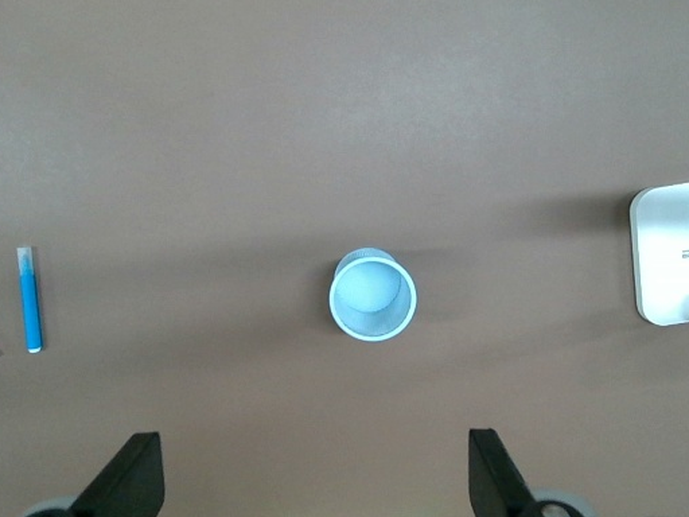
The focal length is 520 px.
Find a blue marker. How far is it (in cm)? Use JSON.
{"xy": [31, 300], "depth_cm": 62.6}
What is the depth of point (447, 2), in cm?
57.7
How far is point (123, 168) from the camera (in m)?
0.610
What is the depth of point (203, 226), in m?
0.621
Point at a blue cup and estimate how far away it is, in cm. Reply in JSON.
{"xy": [373, 295], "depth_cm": 62.0}
